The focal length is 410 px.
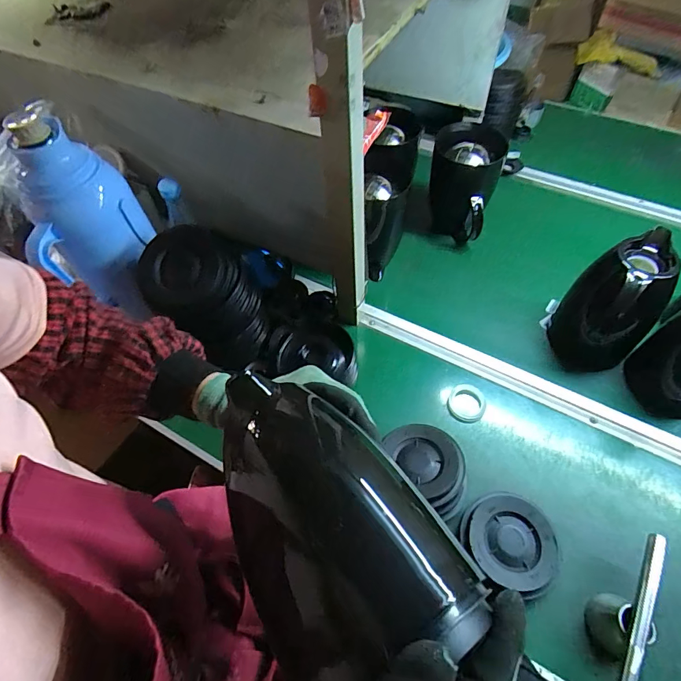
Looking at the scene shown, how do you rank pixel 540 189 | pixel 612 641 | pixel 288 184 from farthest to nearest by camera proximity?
pixel 540 189 > pixel 288 184 > pixel 612 641

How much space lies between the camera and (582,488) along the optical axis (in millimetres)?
564

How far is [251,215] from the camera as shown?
76.2cm

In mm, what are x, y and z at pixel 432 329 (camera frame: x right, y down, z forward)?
(161, -19, 721)

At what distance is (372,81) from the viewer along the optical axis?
92.5 cm

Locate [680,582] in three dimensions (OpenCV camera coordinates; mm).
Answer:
(414, 295, 504)

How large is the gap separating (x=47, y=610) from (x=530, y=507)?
1.673ft

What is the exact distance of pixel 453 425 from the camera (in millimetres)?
620

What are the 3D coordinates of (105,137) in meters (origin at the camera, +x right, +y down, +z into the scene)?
(-0.423, -0.365, 0.743)

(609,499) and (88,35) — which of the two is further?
(88,35)

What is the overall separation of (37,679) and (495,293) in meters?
0.751

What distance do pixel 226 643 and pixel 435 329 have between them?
1.732 ft

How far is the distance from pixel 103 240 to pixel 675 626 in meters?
0.842

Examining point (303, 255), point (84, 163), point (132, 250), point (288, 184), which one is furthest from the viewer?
point (303, 255)

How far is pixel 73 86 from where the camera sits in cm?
69.1

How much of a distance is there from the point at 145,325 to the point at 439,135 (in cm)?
64.2

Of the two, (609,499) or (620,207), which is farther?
(620,207)

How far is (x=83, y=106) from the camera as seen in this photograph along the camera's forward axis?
0.710 metres

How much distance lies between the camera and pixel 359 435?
0.978 feet

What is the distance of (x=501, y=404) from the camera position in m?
0.630

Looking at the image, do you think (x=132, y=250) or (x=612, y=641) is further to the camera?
(x=132, y=250)

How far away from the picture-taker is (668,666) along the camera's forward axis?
46.2 centimetres

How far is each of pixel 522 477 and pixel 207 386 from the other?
0.454m
